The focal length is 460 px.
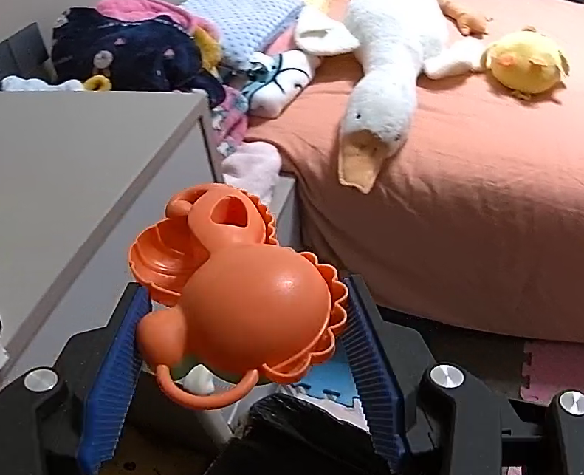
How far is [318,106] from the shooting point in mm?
949

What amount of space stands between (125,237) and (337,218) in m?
0.57

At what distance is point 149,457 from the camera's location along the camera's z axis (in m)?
0.81

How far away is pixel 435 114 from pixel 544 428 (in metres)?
0.93

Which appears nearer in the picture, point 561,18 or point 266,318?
point 266,318

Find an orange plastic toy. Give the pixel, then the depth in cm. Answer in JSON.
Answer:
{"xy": [243, 294], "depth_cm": 10.4}

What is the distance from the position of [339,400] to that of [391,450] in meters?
1.00

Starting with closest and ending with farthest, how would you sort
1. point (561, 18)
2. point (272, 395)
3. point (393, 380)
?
point (393, 380), point (272, 395), point (561, 18)

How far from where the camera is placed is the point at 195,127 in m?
0.47

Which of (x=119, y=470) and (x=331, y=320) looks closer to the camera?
(x=331, y=320)

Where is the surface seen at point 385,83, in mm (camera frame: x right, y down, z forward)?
(186, -293, 833)

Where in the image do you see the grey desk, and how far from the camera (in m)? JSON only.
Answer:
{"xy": [66, 183], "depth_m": 0.387}

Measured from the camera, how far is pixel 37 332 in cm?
29.2

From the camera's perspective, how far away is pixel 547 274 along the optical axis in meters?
0.84

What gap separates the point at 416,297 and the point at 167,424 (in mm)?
588

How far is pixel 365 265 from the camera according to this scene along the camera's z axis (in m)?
0.96

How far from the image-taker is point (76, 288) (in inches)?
12.94

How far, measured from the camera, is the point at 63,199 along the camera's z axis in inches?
14.55

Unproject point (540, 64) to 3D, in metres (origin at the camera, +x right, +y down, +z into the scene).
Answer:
(0.592, -0.378, 0.890)
